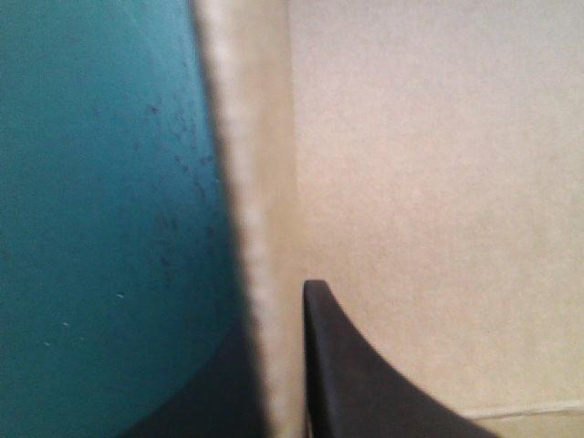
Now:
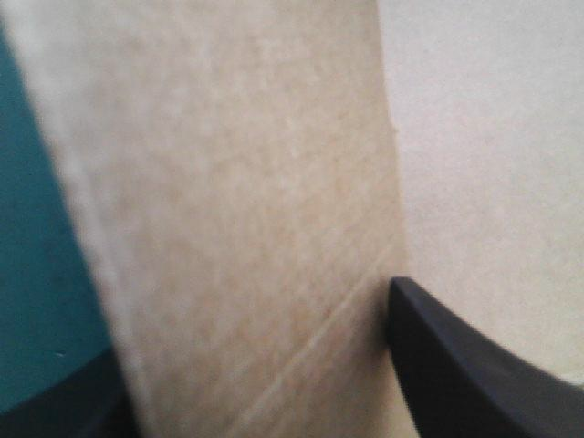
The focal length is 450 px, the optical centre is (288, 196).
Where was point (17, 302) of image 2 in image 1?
[87, 253]
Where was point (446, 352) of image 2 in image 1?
on the gripper
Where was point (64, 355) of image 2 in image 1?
[119, 297]
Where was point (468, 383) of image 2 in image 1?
on the gripper
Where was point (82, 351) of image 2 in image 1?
[133, 295]
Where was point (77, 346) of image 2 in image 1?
[130, 290]
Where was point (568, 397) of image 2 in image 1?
on the gripper
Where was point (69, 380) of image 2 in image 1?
on the gripper
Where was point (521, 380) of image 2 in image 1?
on the gripper
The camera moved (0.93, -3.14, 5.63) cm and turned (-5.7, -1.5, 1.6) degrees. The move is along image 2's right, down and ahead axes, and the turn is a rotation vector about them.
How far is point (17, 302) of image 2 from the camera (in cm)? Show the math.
In image 1: (87, 253)
Lens distortion: small
Corrected for the turn = (87, 253) rotated by (5.7, 1.5, -1.6) degrees = (104, 213)
Parallax in y = 213 - 302 = -89 px
Pixels from centre = 213 - 196 = 17 px
Depth = (focal length · move down - pixels from centre · move ahead) / parallax = (450 · (-3.14) - 17 · 5.63) / (-89) = (-1413 - 95.71) / (-89) = -1508.71 / (-89) = 17.0 cm
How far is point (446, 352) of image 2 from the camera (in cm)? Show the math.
In image 1: it moves with the camera, so can't triangulate
Depth by eye ≈ 8.1 cm
